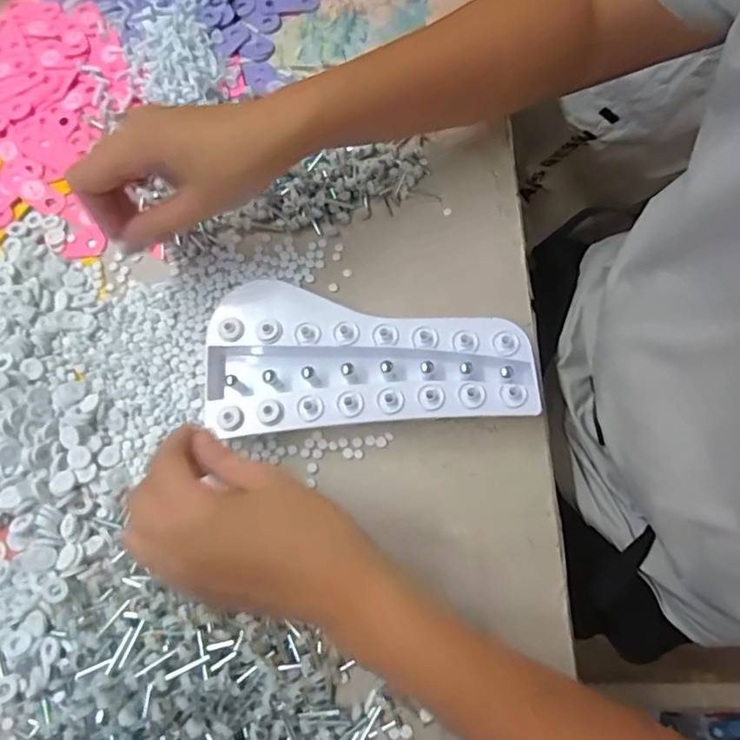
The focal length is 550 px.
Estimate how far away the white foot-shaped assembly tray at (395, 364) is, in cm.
39.1
